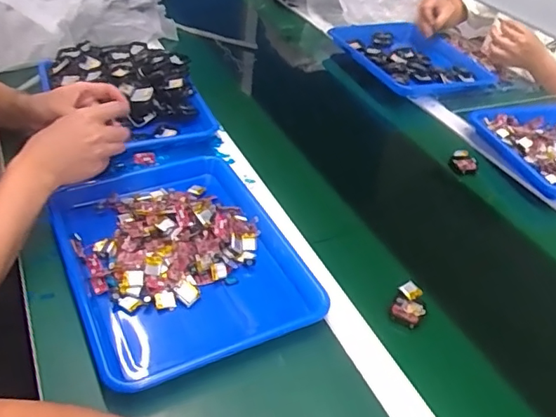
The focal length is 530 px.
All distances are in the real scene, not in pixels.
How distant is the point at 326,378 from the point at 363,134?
1.22 meters

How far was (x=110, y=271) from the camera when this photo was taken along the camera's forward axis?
0.60 metres

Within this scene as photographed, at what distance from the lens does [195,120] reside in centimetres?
87.6

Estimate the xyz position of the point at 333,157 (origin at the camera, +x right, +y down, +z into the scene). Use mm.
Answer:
(184, -170, 1775)

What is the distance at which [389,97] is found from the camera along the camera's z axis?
108.7 cm

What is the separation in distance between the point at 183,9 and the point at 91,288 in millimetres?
1126

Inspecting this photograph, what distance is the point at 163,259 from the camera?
1.981 feet

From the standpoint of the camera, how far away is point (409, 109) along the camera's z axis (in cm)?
106.3

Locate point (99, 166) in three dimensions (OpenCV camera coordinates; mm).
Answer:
(-216, -50, 641)

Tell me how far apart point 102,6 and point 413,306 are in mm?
812

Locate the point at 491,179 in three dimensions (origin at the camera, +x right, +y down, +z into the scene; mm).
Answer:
(341, -47, 850)

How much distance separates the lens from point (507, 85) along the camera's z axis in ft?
3.53

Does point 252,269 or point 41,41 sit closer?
point 252,269

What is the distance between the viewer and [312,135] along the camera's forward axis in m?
1.72

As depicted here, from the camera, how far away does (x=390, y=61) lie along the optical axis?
1.09 meters

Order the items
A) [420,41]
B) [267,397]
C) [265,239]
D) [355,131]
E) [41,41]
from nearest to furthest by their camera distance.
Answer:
[267,397]
[265,239]
[41,41]
[420,41]
[355,131]

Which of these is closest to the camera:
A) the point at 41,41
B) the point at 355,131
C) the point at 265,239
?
the point at 265,239

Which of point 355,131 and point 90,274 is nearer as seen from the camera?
point 90,274

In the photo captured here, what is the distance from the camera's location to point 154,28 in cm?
112.0

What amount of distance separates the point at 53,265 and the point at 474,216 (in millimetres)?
1137

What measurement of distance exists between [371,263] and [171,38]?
74.5cm

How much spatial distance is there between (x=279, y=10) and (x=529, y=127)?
784 millimetres

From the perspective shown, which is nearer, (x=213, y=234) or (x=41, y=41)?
(x=213, y=234)
